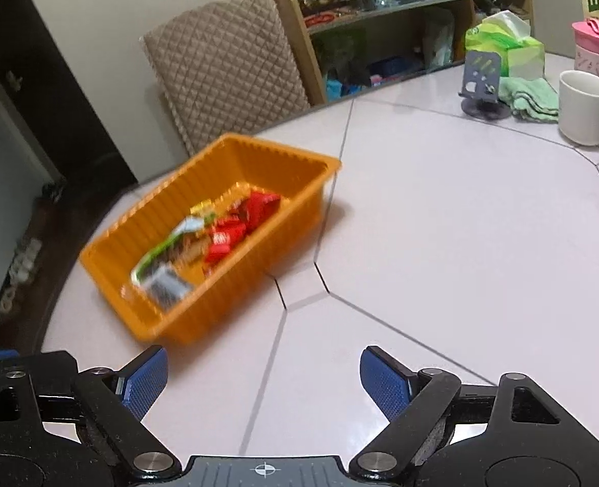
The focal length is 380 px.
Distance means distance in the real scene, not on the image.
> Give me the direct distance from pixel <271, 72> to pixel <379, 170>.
Approx. 81.0 cm
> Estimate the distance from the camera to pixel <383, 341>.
Approx. 32.2 cm
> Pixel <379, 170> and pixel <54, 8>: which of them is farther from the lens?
Pixel <54, 8>
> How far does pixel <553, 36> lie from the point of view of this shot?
Approx. 99.9 cm
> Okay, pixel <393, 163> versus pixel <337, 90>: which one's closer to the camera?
Pixel <393, 163>
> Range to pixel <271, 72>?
Approx. 113.8 cm
